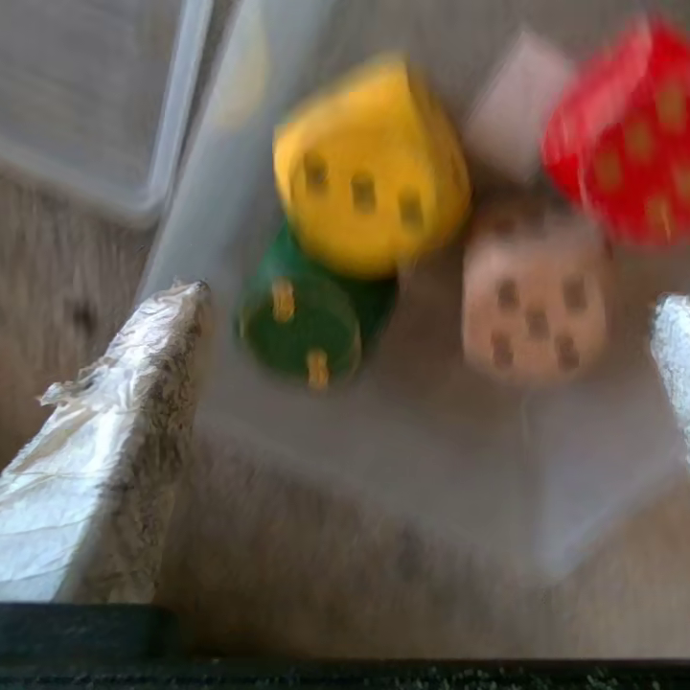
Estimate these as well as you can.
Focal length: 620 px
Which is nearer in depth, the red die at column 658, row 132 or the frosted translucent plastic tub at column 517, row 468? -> The red die.
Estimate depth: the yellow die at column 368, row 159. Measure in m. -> 0.172 m.
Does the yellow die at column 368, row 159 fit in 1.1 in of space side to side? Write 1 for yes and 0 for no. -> 0
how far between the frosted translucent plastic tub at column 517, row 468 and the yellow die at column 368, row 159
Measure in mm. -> 185 mm.
